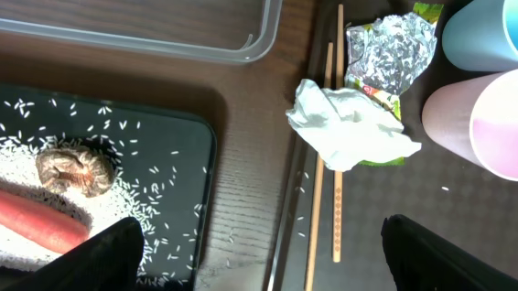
Left or right of the claw is the light blue cup located at column 498, row 33? From what I can see, right.
Check: the white napkin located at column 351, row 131 lies to the left of the end effector? True or false? False.
How far in the gripper's pointing direction does the pink cup located at column 488, row 113 lie beyond the fingertips? No need to be exact. It's 15 cm.
Does the pink cup located at column 488, row 113 lie on the left-hand or right-hand side of the gripper? Right!
Going 33 cm along the direction the fingers point: short of the white napkin still? True or false? False.
Up or down in the image to point at the light blue cup located at column 498, row 33? Up.
Forward gap along the tool axis between gripper tips and the light blue cup located at column 498, row 33? No need to be exact. 13 cm along the approach axis.
